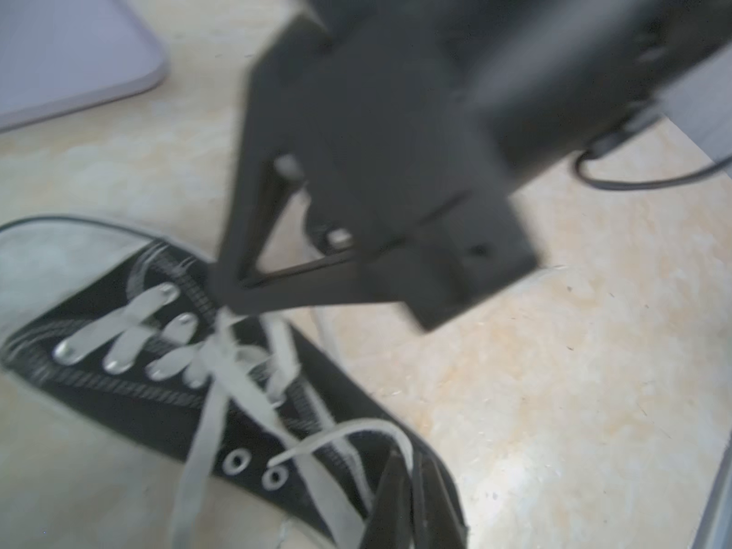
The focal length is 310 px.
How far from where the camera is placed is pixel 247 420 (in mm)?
138

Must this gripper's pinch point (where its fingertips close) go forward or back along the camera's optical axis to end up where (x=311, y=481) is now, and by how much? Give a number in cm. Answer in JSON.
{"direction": "forward", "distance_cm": 4.4}

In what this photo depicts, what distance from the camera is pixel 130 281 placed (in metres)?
0.156

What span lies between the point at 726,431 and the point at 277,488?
34.4cm

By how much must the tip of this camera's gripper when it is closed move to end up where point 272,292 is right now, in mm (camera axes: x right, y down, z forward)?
(-41, -49, 14)

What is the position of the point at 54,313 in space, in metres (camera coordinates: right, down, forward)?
(-0.128, 0.015, 0.143)

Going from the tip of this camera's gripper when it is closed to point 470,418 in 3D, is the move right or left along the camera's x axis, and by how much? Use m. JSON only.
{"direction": "right", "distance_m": 0.056}

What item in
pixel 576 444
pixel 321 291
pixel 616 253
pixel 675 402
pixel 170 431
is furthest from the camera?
pixel 616 253

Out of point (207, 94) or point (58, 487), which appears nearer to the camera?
point (58, 487)

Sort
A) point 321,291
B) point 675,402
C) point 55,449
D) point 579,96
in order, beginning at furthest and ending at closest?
point 675,402, point 55,449, point 321,291, point 579,96

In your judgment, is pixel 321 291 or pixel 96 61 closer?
pixel 321 291

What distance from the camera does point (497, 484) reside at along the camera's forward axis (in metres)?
0.172

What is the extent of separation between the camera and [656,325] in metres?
0.244

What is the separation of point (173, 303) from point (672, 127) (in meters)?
0.607

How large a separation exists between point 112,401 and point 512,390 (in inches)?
8.35

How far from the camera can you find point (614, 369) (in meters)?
0.218

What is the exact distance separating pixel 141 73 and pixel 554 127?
28.1cm

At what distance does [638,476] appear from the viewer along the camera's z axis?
0.187 meters

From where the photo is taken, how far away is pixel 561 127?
6.2 cm

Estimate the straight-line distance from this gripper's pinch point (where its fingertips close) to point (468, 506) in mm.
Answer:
111

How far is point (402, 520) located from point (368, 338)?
13.2 cm

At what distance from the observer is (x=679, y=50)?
55mm

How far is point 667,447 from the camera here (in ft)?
0.652

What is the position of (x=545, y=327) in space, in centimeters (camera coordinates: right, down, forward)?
(14.0, 3.9, 22.3)

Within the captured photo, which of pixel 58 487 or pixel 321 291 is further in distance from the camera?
pixel 58 487

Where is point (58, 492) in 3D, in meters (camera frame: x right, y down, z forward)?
(-0.133, 0.089, 0.146)

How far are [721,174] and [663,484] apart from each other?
0.428m
